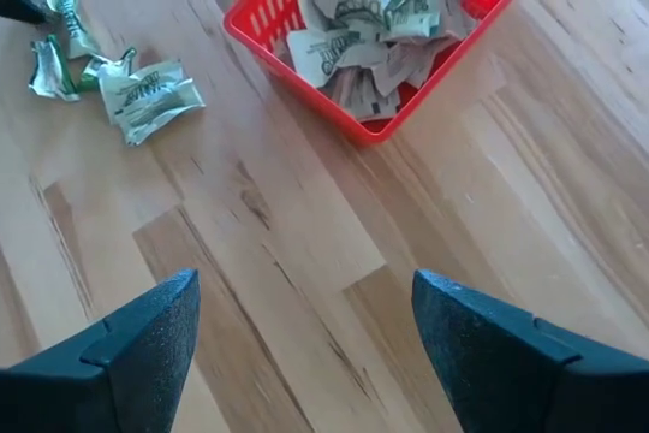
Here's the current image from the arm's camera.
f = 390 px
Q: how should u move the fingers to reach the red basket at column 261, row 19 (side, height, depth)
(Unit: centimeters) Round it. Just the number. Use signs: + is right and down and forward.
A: (-2, -8, +17)
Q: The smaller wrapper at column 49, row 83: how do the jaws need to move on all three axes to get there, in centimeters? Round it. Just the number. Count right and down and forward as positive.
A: (-18, -5, +20)
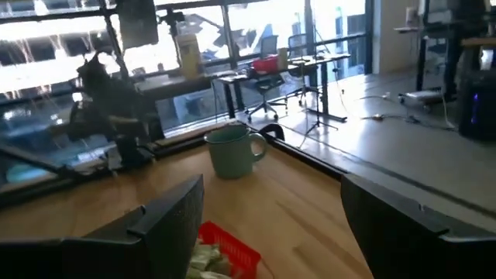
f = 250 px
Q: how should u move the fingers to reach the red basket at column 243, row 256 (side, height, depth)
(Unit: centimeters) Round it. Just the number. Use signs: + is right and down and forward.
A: (-2, +20, +15)
